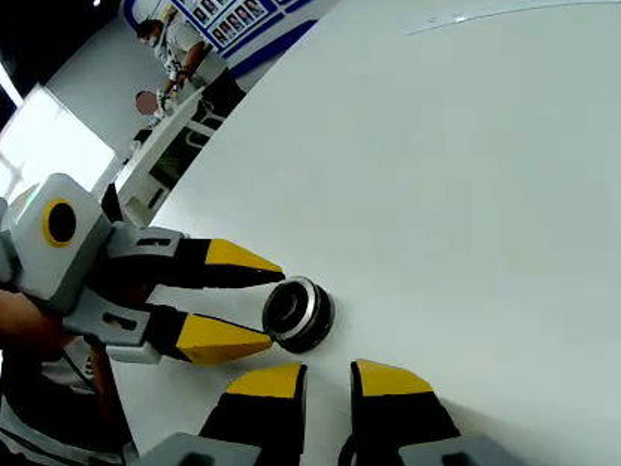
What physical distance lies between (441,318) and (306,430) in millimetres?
91

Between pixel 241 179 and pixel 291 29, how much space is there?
268.3cm

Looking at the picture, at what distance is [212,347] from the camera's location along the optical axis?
0.145 metres

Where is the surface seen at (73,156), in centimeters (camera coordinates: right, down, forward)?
(-312.1, -94.0, 319.4)

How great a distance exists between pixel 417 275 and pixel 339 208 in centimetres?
9.1

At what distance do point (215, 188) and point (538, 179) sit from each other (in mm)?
392

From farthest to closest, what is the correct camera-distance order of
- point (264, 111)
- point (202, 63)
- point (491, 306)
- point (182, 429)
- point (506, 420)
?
point (202, 63)
point (264, 111)
point (182, 429)
point (491, 306)
point (506, 420)

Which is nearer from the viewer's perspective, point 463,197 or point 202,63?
point 463,197

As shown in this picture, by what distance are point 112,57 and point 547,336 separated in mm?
4851

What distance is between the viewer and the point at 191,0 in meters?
2.465

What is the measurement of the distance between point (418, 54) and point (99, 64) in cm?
462.0

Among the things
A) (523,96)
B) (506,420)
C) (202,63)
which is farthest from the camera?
(202,63)

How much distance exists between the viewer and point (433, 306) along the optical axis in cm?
14.3

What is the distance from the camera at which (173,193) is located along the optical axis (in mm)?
591

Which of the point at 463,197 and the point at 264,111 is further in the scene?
the point at 264,111

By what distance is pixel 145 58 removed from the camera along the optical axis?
11.295ft

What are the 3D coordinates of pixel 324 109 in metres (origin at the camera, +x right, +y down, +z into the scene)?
(0.016, -0.145, 0.353)

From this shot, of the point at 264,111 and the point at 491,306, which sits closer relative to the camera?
the point at 491,306

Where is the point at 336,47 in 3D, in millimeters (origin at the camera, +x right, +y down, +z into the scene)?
(44, -336, 500)

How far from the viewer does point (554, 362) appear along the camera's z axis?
9.0 cm

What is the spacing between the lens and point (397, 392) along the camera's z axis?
0.083 metres

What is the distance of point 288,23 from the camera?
2.358m

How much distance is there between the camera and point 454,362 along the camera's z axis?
12.1 centimetres
